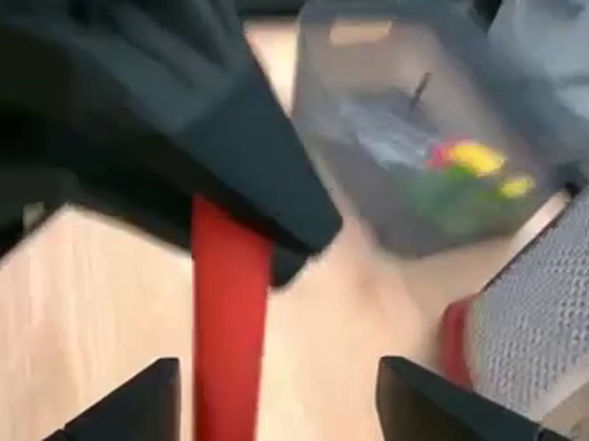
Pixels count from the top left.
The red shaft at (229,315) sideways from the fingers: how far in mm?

left 9 millimeters

